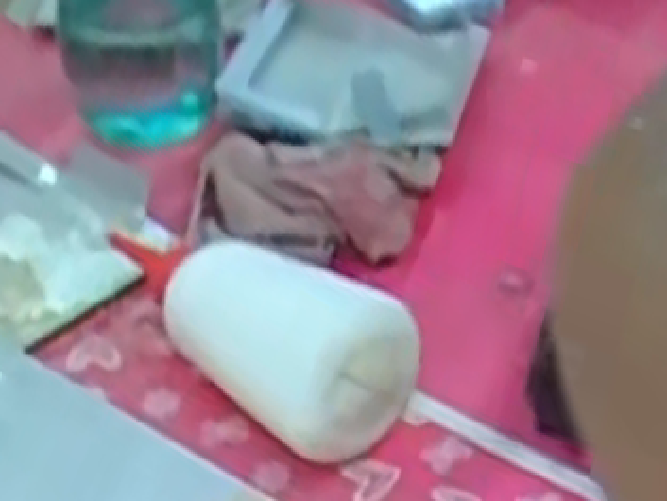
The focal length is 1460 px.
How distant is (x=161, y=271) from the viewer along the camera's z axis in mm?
612

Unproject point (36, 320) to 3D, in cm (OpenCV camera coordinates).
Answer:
(-12.2, 2.9, 61.0)

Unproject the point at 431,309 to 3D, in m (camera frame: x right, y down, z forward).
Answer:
(0.043, 0.026, 0.645)

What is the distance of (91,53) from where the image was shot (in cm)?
70.4

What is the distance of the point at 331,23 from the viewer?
800mm

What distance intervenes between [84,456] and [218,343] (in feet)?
0.206

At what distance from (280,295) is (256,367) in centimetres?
3.0

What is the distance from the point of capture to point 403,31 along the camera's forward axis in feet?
2.570

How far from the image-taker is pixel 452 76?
0.756m

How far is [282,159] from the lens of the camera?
644 millimetres

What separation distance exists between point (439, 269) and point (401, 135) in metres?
0.073

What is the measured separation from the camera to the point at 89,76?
711mm

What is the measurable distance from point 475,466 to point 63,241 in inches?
8.59

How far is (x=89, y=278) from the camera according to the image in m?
0.622

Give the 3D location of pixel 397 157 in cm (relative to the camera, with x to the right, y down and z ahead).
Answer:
(2.9, -4.2, 66.6)

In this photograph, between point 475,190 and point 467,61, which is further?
point 467,61

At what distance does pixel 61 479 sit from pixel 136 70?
9.87 inches

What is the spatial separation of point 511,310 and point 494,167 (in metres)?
0.087

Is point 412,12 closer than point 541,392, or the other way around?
point 541,392

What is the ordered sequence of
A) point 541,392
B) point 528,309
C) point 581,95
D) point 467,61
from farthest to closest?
point 581,95
point 467,61
point 528,309
point 541,392

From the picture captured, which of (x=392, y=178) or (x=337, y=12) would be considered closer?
(x=392, y=178)

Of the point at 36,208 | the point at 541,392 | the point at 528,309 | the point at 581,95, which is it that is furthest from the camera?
the point at 581,95

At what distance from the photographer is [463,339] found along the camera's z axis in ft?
2.064
